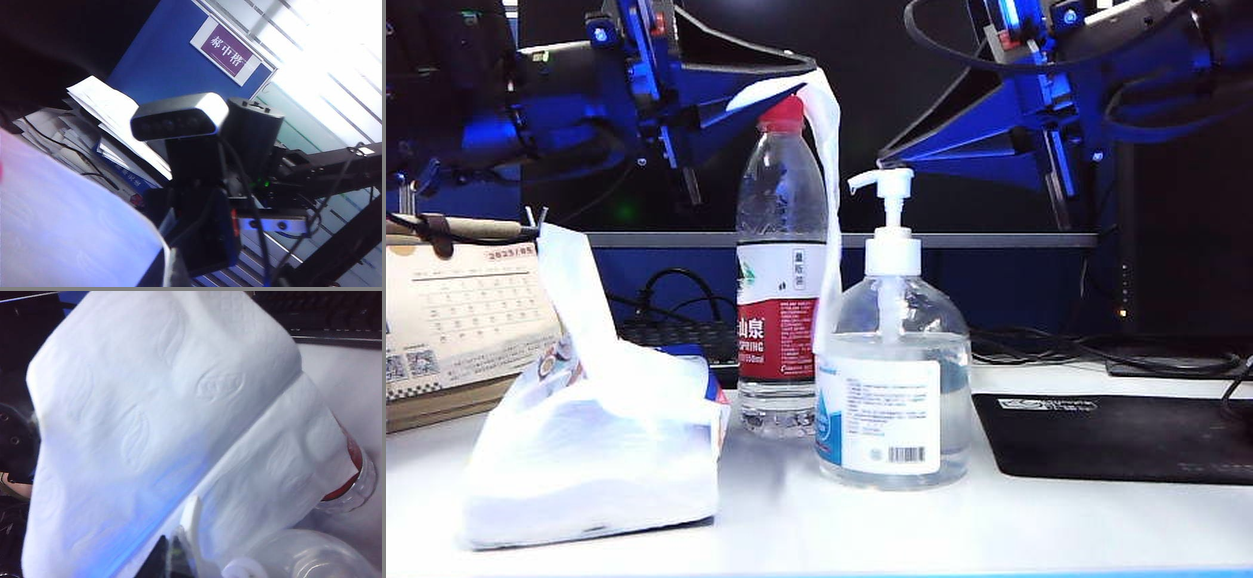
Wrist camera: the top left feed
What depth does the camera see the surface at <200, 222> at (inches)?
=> 7.1 inches.
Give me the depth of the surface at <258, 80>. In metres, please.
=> 0.735 metres.
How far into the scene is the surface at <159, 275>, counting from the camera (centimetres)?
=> 8.0 centimetres.
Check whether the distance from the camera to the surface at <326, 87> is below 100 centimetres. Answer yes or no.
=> Yes.
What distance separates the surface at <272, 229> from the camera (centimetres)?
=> 19.0 centimetres.
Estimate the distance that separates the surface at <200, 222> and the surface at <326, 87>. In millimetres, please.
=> 750 millimetres.
